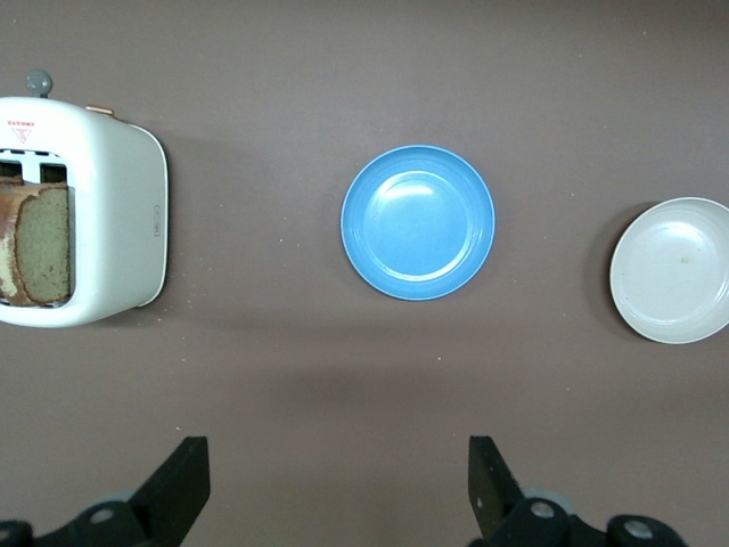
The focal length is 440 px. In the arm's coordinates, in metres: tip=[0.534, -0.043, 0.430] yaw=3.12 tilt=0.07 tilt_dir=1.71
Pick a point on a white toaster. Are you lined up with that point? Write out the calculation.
White toaster: pixel (120, 217)
Spot straight below the gripper: (356, 272)
Offset right in the image ≈ -0.243 m
Offset up in the image ≈ 0.083 m
Image right, in the arm's axes = (cos(yaw), sin(yaw)) = (cos(3.12), sin(3.12)) = (-1.000, 0.022)
Image up, in the arm's axes = (-sin(yaw), cos(yaw)) = (-0.022, -1.000)
Move = offset right × image right + offset up × image up = -0.243 × (-1.000, 0.022) + 0.083 × (-0.022, -1.000) = (0.241, -0.088) m
Target = tip + move = (0.534, -0.043) + (0.241, -0.088) = (0.775, -0.131) m
Length of the move = √(0.241² + (-0.088)²) = 0.257 m
Lined up (within 0.02 m)? 0.257 ≥ 0.02, so no
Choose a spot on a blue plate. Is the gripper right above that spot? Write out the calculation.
Blue plate: pixel (418, 221)
Spot straight below the gripper: (356, 272)
Offset right in the image ≈ 0.084 m
Offset up in the image ≈ 0.067 m
Image right, in the arm's axes = (cos(yaw), sin(yaw)) = (cos(3.12), sin(3.12)) = (-1.000, 0.022)
Image up, in the arm's axes = (-sin(yaw), cos(yaw)) = (-0.022, -1.000)
Move = offset right × image right + offset up × image up = 0.084 × (-1.000, 0.022) + 0.067 × (-0.022, -1.000) = (-0.085, -0.065) m
Target = tip + move = (0.534, -0.043) + (-0.085, -0.065) = (0.449, -0.108) m
Length of the move = √((-0.085)² + (-0.065)²) = 0.107 m
Lined up (within 0.02 m)? 0.107 ≥ 0.02, so no
